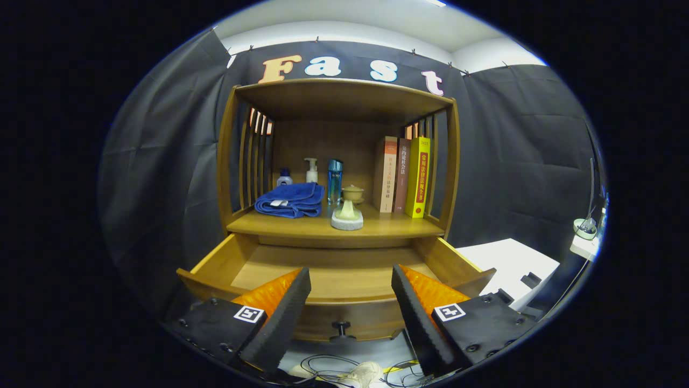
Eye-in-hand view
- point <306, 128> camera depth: 64.6 centimetres
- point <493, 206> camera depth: 105.0 centimetres
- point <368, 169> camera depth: 71.1 centimetres
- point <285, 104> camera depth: 43.2 centimetres
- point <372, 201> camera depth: 70.9 centimetres
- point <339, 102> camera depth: 44.1 centimetres
